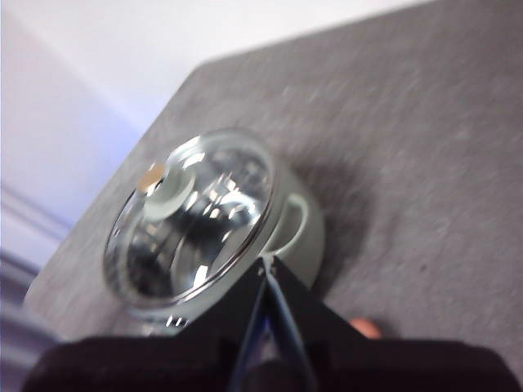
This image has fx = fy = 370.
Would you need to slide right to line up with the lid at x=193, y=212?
No.
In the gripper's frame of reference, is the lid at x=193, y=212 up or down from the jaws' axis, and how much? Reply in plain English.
Move 13.0 cm down.
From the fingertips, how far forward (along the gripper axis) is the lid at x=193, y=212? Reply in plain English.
Estimated 34.0 cm.
